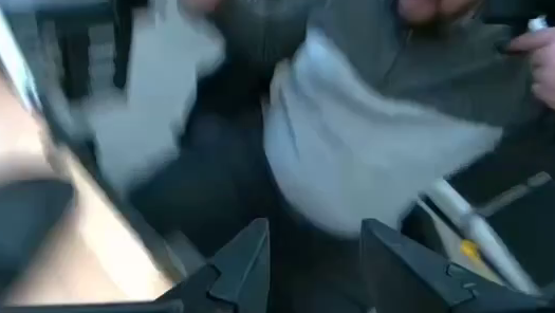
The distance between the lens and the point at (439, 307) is 6.0 cm.
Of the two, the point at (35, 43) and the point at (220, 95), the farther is the point at (220, 95).
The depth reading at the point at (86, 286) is 37.5 cm.
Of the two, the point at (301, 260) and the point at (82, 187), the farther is the point at (301, 260).
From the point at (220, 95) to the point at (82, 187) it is 47.9 cm.
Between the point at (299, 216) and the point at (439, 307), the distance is 70.8 cm.
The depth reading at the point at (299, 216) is 76.0 cm.
